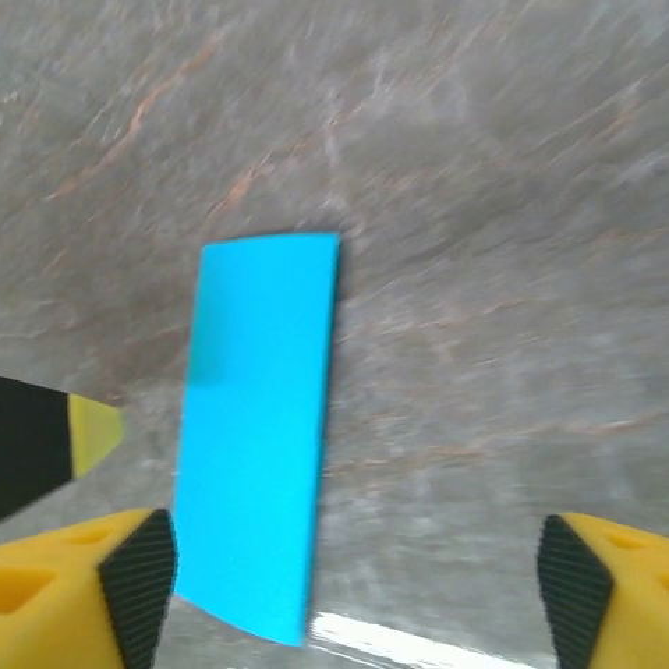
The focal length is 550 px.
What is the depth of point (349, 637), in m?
0.239
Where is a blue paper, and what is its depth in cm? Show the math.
Pixel: (248, 466)
Endpoints: (235, 626), (269, 235)
Size in pixels = √((269 - 235)² + (626 - 235)²) = 392 px
Physical size ≈ 19.7 cm
Distance = focal length · physical size / size in pixels = 550 · 19.7 / 392 = 27.6 cm
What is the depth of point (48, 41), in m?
0.425
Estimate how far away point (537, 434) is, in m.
0.212
